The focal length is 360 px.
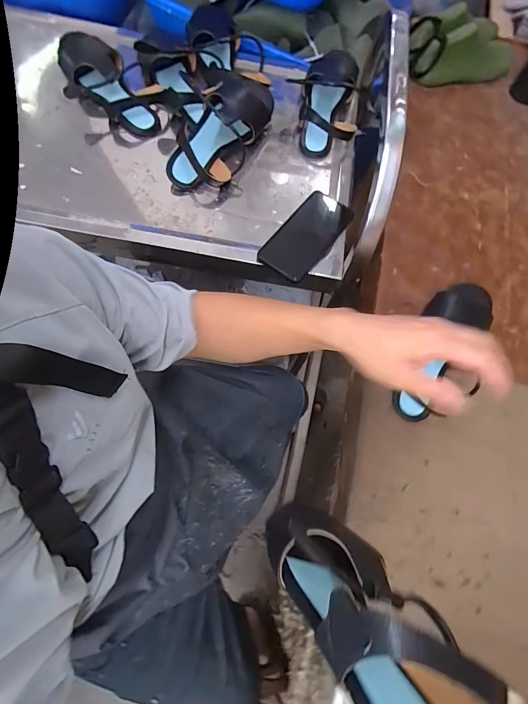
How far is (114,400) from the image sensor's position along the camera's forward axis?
333 mm

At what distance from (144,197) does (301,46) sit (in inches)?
22.85

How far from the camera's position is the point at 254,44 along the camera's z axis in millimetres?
671

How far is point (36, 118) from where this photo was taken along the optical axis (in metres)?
0.605

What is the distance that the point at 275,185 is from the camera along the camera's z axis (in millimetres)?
596

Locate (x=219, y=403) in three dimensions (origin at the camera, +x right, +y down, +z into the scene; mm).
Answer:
(-80, 91, 639)

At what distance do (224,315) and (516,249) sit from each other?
1.760 feet

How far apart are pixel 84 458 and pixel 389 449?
14.48 inches

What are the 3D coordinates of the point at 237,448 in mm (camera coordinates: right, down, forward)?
(-47, 172, 639)

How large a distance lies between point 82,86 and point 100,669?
0.897 meters

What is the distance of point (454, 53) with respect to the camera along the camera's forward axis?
2.300ft

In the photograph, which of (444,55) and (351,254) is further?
(444,55)

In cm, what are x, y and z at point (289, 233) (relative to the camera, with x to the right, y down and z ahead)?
(3.9, -18.2, 54.5)

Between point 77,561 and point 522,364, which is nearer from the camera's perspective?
point 77,561

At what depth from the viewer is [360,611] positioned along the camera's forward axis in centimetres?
19.7

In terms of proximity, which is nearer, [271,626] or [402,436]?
[402,436]

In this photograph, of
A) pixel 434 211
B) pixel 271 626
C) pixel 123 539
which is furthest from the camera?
pixel 271 626

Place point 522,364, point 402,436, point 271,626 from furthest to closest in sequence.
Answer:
point 271,626
point 522,364
point 402,436

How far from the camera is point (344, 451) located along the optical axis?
49.7 centimetres

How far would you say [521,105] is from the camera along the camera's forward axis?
28.78 inches

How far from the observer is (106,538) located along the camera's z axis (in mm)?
354

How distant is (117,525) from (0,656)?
0.153 m

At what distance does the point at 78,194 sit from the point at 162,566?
22.54 inches
